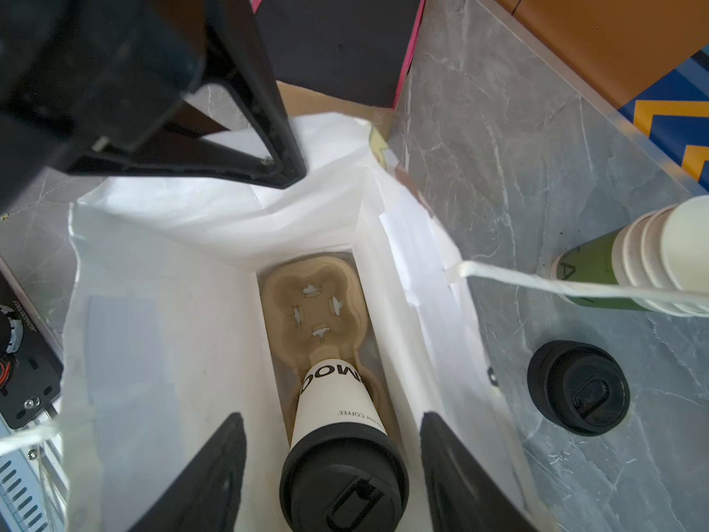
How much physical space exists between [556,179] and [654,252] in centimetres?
18.2

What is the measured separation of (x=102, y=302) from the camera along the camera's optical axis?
10.7cm

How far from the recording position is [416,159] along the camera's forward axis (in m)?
0.40

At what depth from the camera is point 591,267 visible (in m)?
0.32

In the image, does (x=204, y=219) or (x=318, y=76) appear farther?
(x=318, y=76)

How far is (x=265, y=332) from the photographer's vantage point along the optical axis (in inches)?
11.77

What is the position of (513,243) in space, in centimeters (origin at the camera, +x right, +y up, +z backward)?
(19.7, 2.7, -38.8)

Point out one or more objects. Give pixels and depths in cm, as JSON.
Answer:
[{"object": "whitish cup", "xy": [341, 406], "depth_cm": 22.2}, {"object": "brown pulp carrier", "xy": [314, 308], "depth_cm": 34.4}]

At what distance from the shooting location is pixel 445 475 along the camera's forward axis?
7.2 centimetres

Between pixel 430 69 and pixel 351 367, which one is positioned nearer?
pixel 351 367

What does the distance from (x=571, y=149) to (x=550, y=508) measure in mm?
402

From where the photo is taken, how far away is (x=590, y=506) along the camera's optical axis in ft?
1.14

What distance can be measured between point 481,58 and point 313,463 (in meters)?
0.50

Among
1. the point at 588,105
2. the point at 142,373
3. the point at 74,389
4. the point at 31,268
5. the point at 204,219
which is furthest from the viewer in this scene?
the point at 588,105

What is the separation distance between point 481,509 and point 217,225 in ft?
0.51

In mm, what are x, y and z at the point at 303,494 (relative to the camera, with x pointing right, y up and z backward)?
(-33, -134, -189)

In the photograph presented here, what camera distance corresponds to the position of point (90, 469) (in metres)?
0.09

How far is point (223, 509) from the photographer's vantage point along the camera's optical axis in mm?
62
